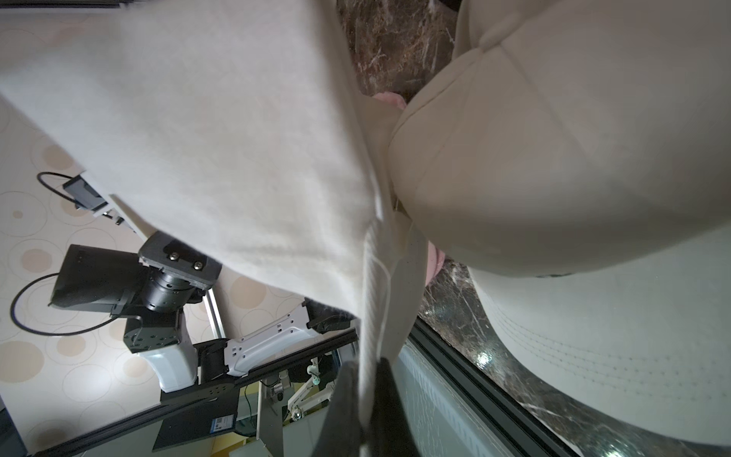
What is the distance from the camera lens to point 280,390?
1062 mm

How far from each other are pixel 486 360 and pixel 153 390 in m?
0.943

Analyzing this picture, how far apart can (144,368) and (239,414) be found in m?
0.342

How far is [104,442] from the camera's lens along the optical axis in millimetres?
716

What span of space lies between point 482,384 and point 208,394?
20.80 inches

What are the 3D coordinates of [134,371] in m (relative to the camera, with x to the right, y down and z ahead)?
(-0.657, 0.380, 0.731)

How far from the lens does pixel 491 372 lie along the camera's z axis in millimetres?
267

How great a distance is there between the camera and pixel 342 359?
3.528 feet

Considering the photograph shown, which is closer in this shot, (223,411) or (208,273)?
(208,273)

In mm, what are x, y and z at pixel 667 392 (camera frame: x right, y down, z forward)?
(133, 67, 114)

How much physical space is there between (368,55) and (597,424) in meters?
0.434

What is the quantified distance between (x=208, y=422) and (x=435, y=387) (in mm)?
872

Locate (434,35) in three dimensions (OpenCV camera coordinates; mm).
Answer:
(63, -166, 236)

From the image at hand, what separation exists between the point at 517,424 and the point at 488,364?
5.1 centimetres

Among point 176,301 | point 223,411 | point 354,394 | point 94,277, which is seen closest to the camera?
point 354,394

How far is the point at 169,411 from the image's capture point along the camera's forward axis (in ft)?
2.510

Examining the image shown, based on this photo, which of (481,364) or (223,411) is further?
(223,411)

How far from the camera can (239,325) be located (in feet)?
2.666

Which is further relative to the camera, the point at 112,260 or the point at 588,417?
the point at 112,260

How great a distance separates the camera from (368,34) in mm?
356

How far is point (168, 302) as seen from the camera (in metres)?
0.325

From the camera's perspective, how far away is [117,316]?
0.310m

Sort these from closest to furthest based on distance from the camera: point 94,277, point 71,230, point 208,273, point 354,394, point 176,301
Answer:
point 354,394 → point 208,273 → point 94,277 → point 176,301 → point 71,230
